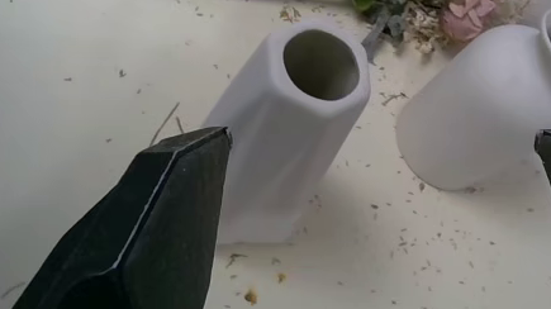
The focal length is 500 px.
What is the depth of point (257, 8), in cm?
36.5
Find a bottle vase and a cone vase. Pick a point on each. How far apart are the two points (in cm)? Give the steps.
Bottle vase: pixel (498, 100), depth ≈ 27.5 cm
Cone vase: pixel (285, 131), depth ≈ 18.4 cm
Offset across the image ≈ 10.6 cm
Depth offset = 27.5 - 18.4 = 9.1 cm
Total distance = √(offset across the image² + depth offset²) = √(10.6² + 9.1²) = 14.0 cm
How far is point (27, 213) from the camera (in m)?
0.245
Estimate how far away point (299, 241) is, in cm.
29.8
